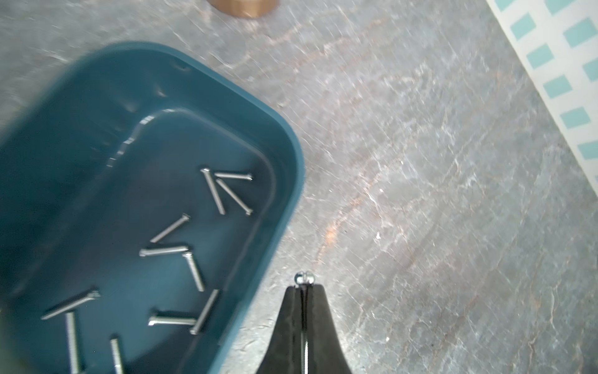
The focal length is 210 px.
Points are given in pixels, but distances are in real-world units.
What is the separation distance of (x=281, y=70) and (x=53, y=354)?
29.0 centimetres

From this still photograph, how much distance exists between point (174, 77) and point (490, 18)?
49.1 centimetres

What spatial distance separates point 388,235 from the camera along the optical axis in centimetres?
23.1

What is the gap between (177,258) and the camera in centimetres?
17.6

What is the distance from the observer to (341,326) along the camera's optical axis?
20.2cm

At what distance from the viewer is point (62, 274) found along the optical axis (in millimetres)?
157

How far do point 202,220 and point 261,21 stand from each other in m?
0.22

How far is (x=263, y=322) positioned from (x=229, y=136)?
16.3cm

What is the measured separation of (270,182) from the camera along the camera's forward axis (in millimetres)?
205

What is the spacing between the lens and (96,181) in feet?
0.56

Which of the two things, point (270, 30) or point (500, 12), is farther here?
point (500, 12)

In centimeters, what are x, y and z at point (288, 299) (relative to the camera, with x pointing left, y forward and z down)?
(0.5, 8.4, 4.4)

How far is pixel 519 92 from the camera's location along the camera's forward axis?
33.2 centimetres

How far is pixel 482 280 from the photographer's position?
0.822 feet

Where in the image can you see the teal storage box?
(291, 181)

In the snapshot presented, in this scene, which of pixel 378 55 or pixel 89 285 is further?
pixel 378 55

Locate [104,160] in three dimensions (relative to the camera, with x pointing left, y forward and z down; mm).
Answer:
(163, 172, -16)

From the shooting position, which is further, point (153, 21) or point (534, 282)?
point (534, 282)
